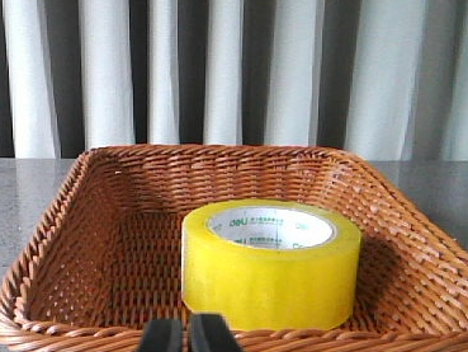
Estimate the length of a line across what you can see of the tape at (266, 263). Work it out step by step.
Actual span: about 10.5 cm
Edge pixels: (182, 264), (357, 264)
Span in the image = 357 - 182 = 175 px
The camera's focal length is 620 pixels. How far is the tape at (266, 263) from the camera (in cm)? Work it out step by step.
Distance from the camera = focal length * actual span / span in the image = 620 * 10.5 / 175 = 37.2 cm
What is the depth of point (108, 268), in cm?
44.3
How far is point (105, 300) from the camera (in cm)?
40.1
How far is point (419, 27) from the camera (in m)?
0.730
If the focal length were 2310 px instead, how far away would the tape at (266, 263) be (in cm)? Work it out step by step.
Distance from the camera = focal length * actual span / span in the image = 2310 * 10.5 / 175 = 138.6 cm
